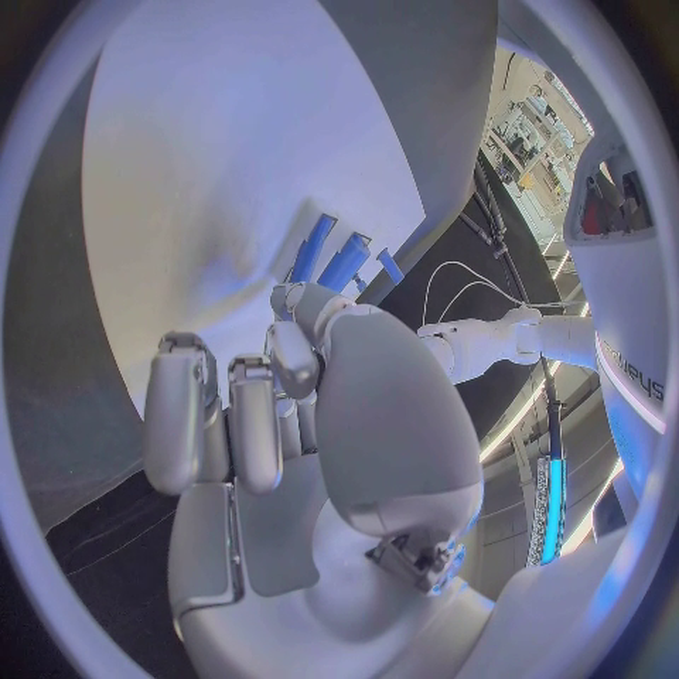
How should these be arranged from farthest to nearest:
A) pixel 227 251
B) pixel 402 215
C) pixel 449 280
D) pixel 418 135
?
pixel 449 280 > pixel 402 215 > pixel 418 135 > pixel 227 251

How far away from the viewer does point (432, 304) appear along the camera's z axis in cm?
66.8

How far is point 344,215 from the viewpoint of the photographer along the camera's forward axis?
0.475 ft

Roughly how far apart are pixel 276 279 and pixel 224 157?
91 mm

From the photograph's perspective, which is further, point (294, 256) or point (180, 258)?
point (294, 256)

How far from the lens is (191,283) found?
0.089m

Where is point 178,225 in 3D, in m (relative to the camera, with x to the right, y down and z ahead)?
(-0.067, -0.039, 0.061)

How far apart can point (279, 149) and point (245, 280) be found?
75 millimetres

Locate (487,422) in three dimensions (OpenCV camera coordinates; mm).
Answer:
(878, 381, 833)

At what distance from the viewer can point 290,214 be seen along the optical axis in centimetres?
10.7

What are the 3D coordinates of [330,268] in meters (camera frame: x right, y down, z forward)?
(-0.002, -0.046, 0.152)

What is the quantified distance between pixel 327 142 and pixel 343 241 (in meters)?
0.065

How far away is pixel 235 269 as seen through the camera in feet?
0.357

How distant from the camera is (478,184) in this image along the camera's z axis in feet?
1.493

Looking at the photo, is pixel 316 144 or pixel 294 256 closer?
pixel 316 144

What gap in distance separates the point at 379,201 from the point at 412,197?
73mm

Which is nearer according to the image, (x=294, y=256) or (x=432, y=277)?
(x=294, y=256)

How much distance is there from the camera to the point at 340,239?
0.137 metres

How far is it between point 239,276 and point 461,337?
0.396 m

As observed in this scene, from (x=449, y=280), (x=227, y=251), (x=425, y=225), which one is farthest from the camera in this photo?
(x=449, y=280)

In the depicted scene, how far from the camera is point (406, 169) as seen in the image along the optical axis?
0.477 feet

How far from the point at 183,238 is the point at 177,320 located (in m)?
0.050

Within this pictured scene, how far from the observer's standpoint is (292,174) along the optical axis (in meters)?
0.086
